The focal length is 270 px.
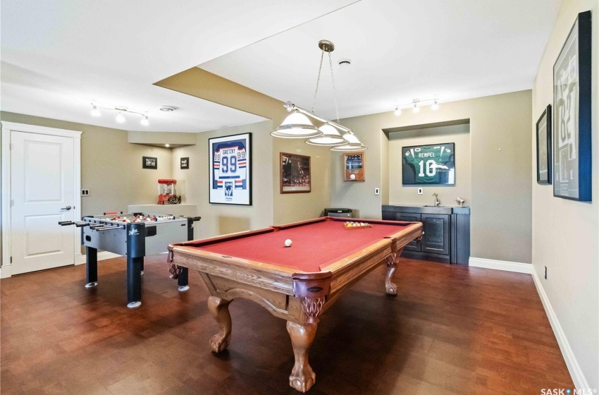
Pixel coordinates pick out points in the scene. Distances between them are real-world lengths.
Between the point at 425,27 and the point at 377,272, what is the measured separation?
297 centimetres

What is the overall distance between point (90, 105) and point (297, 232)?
3.22m

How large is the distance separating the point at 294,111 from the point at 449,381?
215cm

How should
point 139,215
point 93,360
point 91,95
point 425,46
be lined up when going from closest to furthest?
point 93,360, point 425,46, point 91,95, point 139,215

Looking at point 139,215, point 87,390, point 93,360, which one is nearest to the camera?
point 87,390

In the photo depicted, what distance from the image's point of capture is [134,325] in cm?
240

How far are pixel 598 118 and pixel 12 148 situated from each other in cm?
594

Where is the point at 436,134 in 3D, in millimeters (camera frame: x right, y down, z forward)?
(2408, -1108, 4770)

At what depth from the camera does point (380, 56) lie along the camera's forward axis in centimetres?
282

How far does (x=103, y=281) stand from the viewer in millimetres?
3545

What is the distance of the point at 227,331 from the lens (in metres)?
2.01

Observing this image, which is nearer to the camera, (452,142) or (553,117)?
(553,117)

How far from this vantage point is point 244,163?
180 inches

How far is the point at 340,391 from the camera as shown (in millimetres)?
1577

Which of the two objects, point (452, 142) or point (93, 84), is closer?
point (93, 84)

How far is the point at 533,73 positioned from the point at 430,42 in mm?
1744

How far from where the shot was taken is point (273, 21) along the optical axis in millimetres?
1903

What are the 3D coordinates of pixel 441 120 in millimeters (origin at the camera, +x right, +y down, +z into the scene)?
(2294, -1235, 4387)

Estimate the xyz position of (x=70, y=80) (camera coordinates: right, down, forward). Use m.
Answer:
(-2.33, -1.19, 2.76)

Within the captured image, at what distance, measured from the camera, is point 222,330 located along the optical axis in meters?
2.01

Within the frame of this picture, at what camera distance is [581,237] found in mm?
1550

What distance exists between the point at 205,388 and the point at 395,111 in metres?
4.55

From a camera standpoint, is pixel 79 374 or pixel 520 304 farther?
pixel 520 304
